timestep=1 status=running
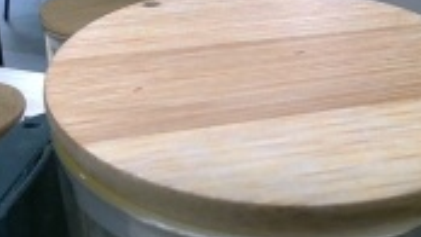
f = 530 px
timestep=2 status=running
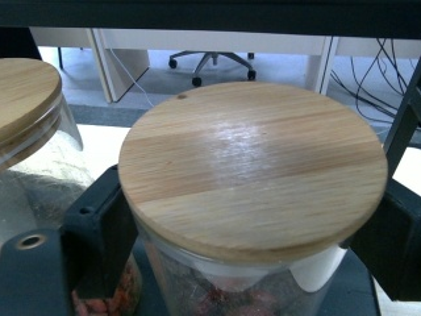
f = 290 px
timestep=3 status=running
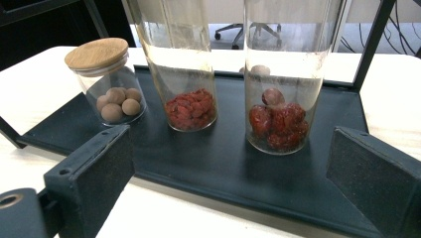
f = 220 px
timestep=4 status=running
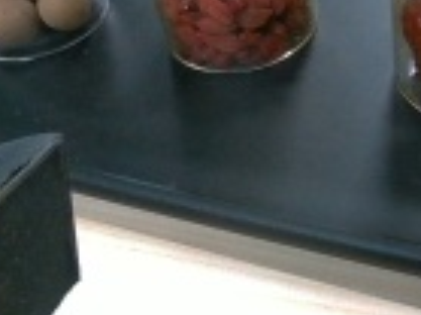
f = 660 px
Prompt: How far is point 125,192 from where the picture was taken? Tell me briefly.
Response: In camera coordinates, point 125,192 has a depth of 22.1 cm.

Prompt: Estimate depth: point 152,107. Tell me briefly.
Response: The camera sees point 152,107 at a depth of 25.8 cm.

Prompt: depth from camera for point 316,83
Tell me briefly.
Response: The scene depth at point 316,83 is 24.7 cm.

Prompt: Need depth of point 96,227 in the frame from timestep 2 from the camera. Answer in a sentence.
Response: Relative to the camera, point 96,227 in the frame from timestep 2 sits at a depth of 6.7 cm.

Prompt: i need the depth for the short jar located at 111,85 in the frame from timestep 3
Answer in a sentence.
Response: As far as I can tell, the short jar located at 111,85 in the frame from timestep 3 is 23.6 cm from the camera.

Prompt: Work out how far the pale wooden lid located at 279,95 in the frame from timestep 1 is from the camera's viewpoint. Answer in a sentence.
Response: The scene depth at the pale wooden lid located at 279,95 in the frame from timestep 1 is 6.7 cm.

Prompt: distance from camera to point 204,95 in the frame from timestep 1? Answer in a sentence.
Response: The distance from the camera to point 204,95 in the frame from timestep 1 is 6.7 cm.

